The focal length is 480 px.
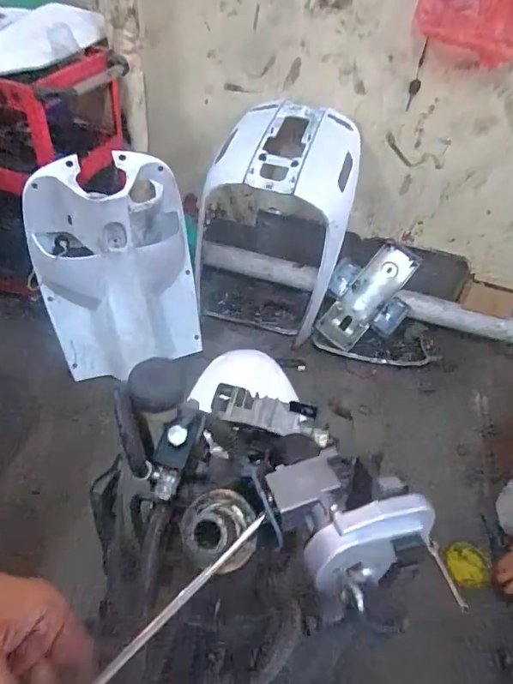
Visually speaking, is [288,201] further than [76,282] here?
Yes

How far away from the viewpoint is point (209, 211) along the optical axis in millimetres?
1676

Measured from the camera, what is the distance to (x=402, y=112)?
1243 millimetres

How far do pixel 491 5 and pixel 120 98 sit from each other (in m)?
0.92

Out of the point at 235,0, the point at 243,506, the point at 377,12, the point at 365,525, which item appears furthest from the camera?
the point at 235,0

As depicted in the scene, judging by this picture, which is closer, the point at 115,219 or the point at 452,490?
the point at 115,219

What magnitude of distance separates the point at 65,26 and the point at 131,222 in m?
0.51

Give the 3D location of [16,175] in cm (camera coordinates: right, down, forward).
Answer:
(-62.6, -43.6, 124.5)

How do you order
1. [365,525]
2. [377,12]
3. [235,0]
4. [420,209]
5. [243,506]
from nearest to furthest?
[365,525]
[243,506]
[377,12]
[235,0]
[420,209]

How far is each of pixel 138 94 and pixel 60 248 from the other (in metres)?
0.55

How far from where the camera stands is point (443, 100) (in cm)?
119.0

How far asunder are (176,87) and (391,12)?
0.69m

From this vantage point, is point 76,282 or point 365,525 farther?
point 76,282

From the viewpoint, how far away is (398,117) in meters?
1.26

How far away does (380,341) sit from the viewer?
152.7cm

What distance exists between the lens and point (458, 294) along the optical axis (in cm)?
151.0

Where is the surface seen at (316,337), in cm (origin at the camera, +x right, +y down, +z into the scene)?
(19.2, -1.5, 151.1)

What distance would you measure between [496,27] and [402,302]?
748 mm

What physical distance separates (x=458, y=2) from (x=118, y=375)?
1.24 m

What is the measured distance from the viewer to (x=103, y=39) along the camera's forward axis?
4.200 feet

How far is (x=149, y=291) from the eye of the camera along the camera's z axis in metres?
1.25

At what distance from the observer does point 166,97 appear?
1530mm

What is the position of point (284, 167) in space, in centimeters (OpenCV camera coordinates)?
(7.1, -44.4, 121.2)
